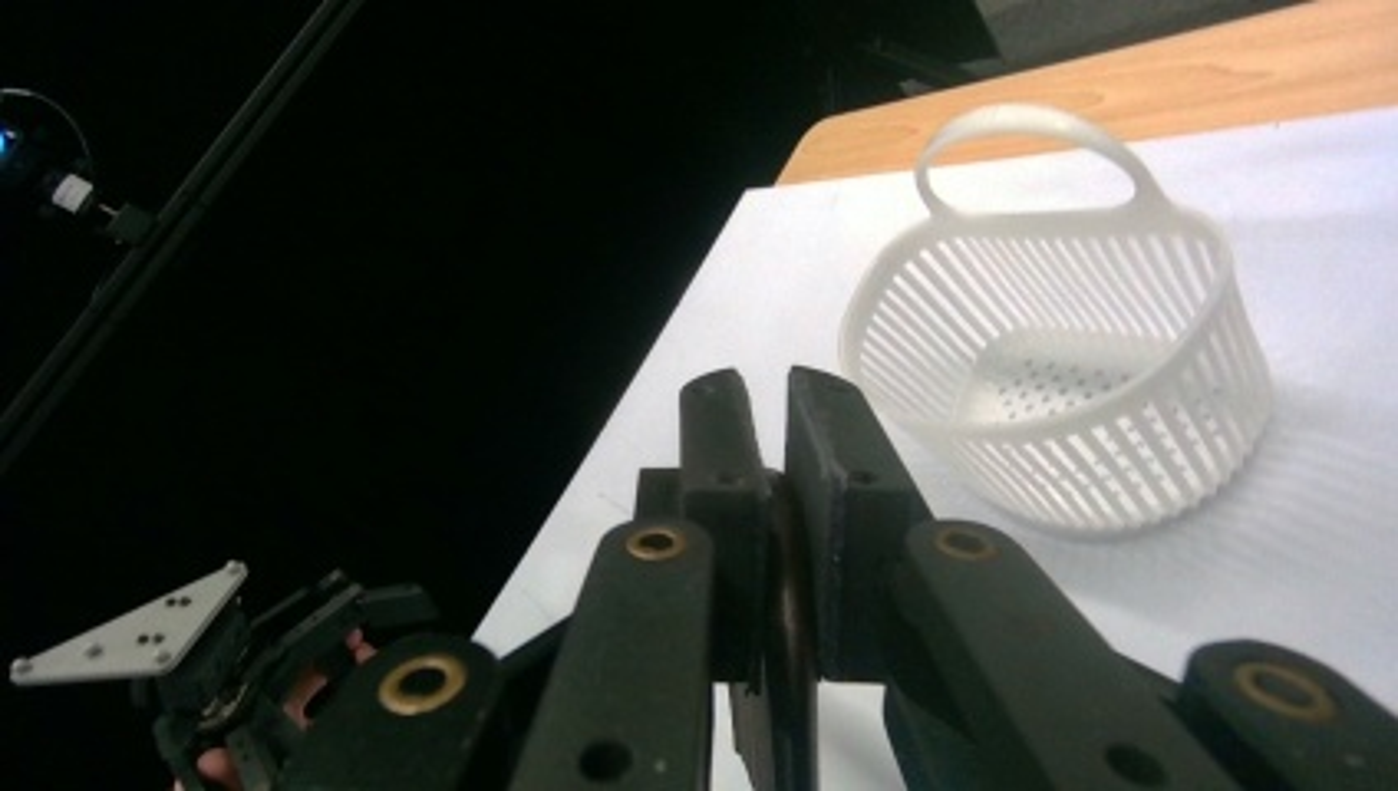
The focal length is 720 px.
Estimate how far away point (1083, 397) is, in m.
0.315
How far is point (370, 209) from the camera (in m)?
1.035
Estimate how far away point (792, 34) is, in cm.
145.3
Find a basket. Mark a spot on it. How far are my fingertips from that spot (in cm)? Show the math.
Where the fingertips would meet: at (754, 436), depth ≈ 11.2 cm
Basket: at (1073, 364), depth ≈ 32.6 cm
Ahead = object depth - fingertip depth = 32.6 - 11.2 = 21.4 cm
Right of the fingertips ≈ 16.3 cm
Down from the fingertips ≈ -2.0 cm
Total distance = √(ahead² + right² + down²) = √(21.4² + 16.3² + (-2.0)²) = 27.0 cm
